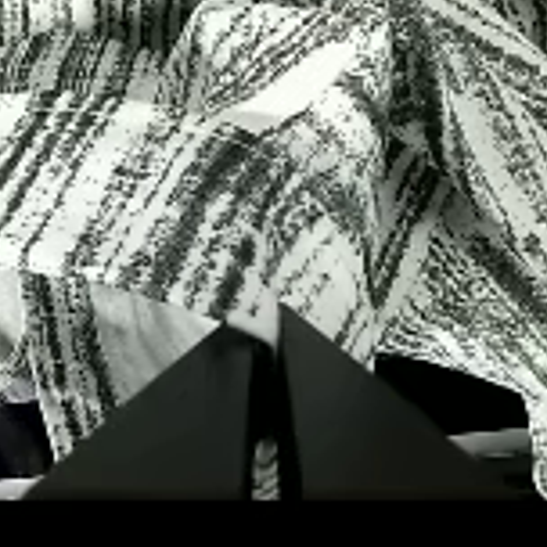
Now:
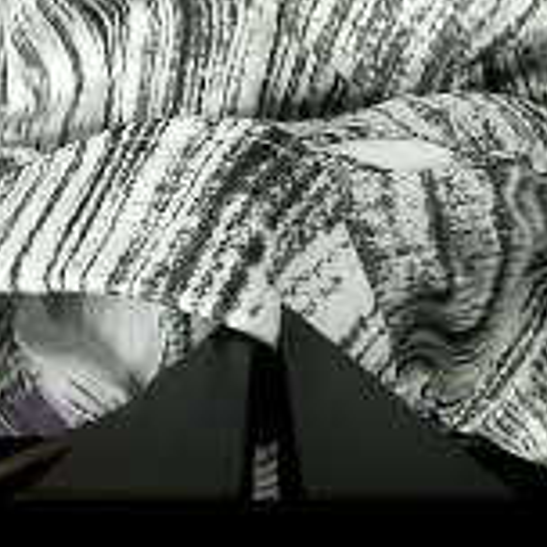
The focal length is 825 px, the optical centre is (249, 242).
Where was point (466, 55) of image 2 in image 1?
out of view
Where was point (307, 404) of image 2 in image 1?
on the gripper
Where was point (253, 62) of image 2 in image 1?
out of view
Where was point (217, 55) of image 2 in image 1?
out of view
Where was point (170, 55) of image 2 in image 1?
out of view
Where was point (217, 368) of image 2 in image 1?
on the gripper
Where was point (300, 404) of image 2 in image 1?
on the gripper
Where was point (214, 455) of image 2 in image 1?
on the gripper
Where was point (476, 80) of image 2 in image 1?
out of view
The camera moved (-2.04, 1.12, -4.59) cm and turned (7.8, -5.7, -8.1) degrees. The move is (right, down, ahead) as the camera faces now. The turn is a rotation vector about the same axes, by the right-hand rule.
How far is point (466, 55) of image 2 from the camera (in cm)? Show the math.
In image 1: out of view, so can't triangulate
Estimated depth ≈ 29.5 cm
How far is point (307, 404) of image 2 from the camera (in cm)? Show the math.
In image 1: it moves with the camera, so can't triangulate
Estimated depth ≈ 11.7 cm
